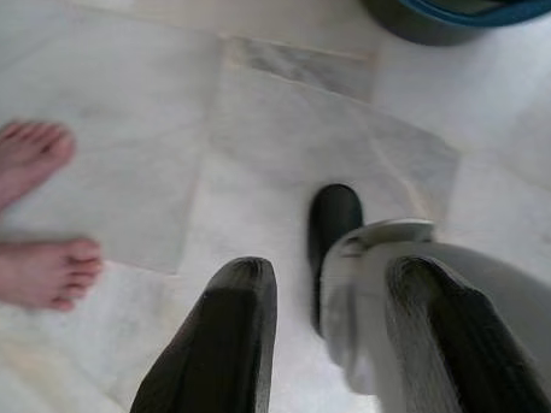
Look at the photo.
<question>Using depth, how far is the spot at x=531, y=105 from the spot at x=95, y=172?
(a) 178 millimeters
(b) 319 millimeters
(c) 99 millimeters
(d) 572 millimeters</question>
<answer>d</answer>
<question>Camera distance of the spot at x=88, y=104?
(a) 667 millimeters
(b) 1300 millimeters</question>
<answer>a</answer>
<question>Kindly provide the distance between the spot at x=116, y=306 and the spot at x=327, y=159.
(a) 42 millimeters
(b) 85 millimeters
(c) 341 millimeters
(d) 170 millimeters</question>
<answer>c</answer>
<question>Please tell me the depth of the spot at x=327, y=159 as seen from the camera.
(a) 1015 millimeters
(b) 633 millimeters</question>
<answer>b</answer>
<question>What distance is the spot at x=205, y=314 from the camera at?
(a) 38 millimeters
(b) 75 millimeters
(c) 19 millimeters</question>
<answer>b</answer>
